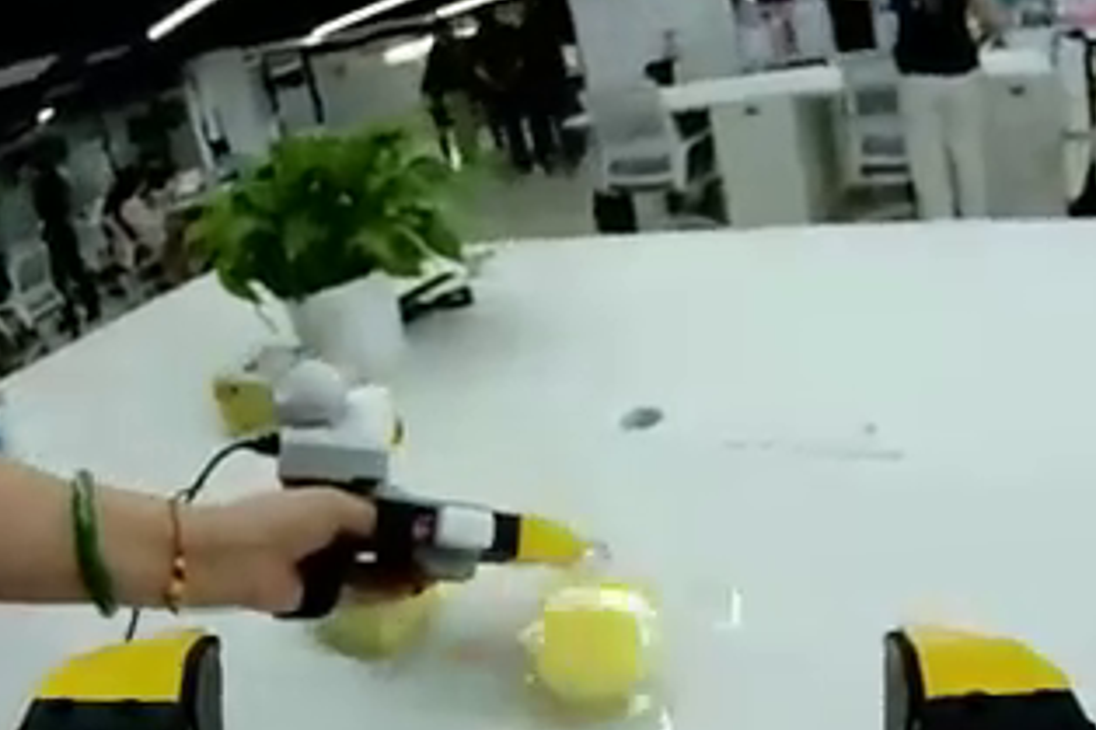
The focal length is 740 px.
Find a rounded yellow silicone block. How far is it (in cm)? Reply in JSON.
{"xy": [361, 630], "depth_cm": 45.0}
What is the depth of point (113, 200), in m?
4.934
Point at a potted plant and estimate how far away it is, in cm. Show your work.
Position in the image: (340, 218)
Edges: (286, 302), (408, 140)
Apparent size = √((408 − 286)² + (302 − 140)²) = 203 px
Actual size ≈ 25.6 cm
Depth = focal length × actual size ÷ apparent size = 740 × 25.6 ÷ 203 = 93.3 cm
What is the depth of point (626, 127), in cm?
359.4
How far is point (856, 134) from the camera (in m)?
2.966
